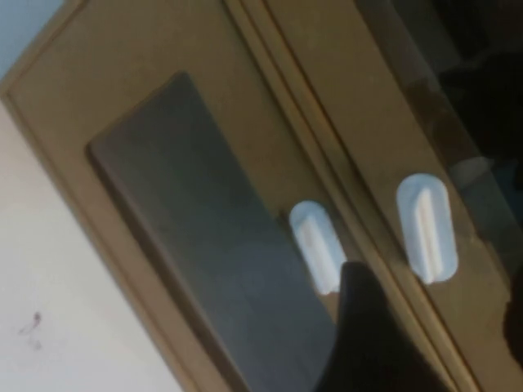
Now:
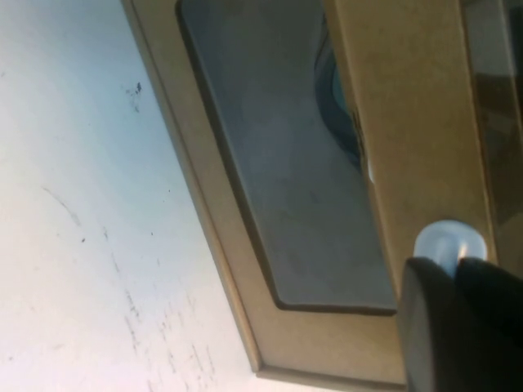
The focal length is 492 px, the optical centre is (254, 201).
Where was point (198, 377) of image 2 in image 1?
out of view
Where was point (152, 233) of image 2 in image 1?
out of view
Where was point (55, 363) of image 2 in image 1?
out of view
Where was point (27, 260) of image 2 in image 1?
out of view
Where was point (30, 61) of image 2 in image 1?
out of view
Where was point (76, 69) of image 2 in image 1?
out of view
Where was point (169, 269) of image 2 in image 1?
out of view
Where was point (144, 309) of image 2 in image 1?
out of view
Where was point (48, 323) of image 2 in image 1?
out of view
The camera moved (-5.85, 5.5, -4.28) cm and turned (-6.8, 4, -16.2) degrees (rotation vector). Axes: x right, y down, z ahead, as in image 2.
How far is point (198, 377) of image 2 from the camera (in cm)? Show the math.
In image 1: out of view, so can't triangulate
Depth by eye ≈ 28.9 cm
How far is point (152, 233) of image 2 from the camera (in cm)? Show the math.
In image 1: out of view, so can't triangulate
Depth by eye ≈ 26.8 cm
